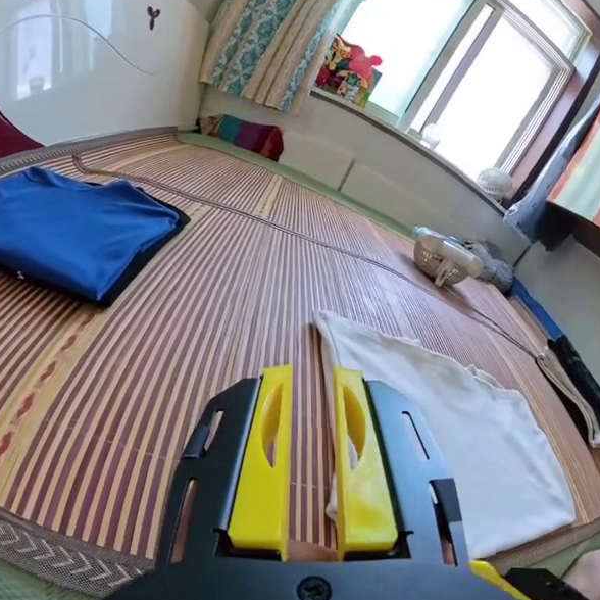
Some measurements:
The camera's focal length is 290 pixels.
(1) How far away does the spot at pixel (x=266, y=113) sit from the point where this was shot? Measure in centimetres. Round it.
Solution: Close to 271 centimetres.
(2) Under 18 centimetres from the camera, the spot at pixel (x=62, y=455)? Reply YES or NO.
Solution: NO
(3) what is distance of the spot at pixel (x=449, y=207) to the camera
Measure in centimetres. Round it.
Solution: Estimated at 311 centimetres.
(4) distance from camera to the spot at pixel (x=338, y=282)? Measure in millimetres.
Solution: 1029 millimetres or so.
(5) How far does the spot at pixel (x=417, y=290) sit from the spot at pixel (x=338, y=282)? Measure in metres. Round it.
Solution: Around 0.58 metres.
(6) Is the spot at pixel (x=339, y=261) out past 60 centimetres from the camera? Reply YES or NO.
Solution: YES
